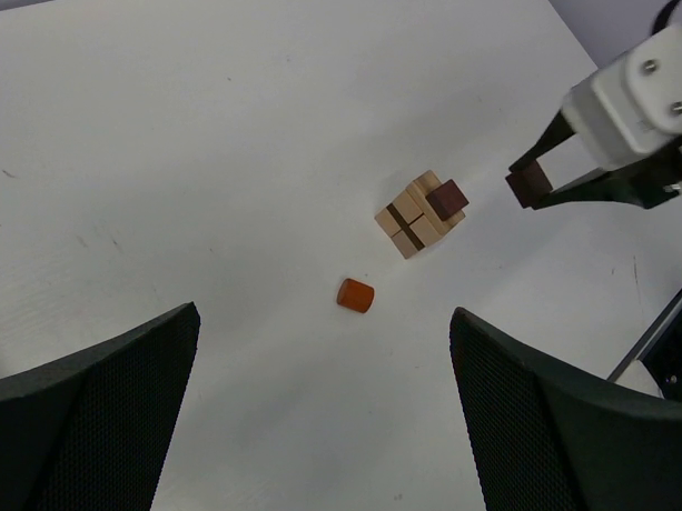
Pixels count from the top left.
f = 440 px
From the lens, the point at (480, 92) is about 62.9 cm away.
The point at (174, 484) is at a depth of 35.7 cm.
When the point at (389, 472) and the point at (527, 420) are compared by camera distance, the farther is the point at (389, 472).
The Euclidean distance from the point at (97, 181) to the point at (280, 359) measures 24.3 cm.
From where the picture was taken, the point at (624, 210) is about 66.0 cm away.
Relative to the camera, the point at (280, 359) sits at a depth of 41.9 cm.
